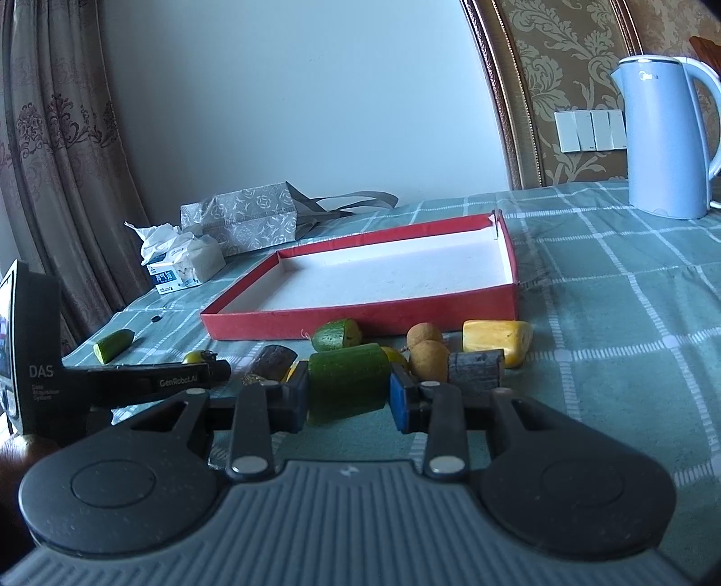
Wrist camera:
distance camera to point (226, 95) ... 84.3 centimetres.
farther item, point (454, 313) vs point (93, 180) ... Point (93, 180).
camera depth of point (410, 145) ... 75.0 centimetres.
lens-to-point (346, 528) distance ... 4.2 centimetres.
